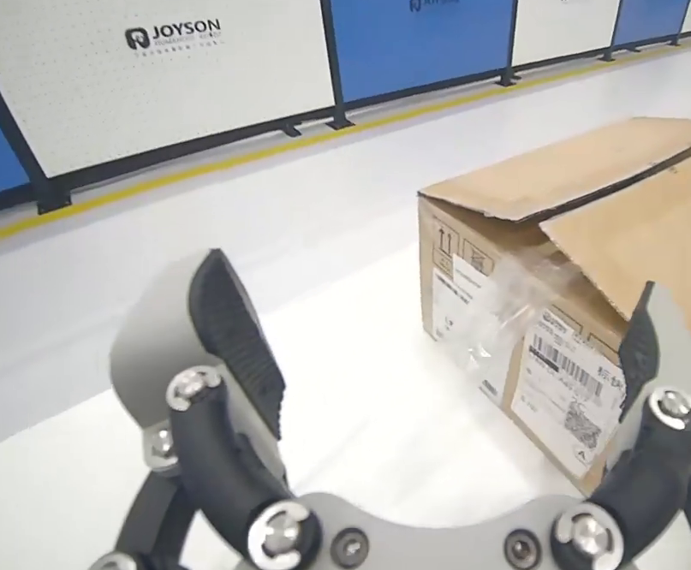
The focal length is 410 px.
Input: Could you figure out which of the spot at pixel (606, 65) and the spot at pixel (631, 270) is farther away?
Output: The spot at pixel (606, 65) is more distant.
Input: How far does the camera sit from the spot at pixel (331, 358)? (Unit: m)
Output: About 0.42 meters.
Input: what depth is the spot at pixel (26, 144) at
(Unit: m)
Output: It's 2.01 meters away.
